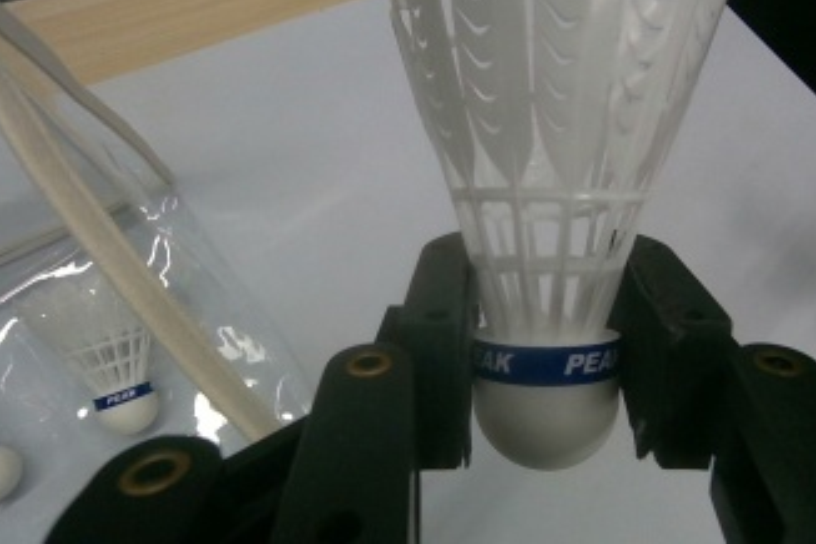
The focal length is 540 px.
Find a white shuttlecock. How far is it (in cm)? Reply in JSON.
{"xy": [76, 313], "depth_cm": 25.9}
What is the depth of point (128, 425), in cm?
26.5
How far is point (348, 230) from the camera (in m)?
0.360
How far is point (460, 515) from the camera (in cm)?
31.0
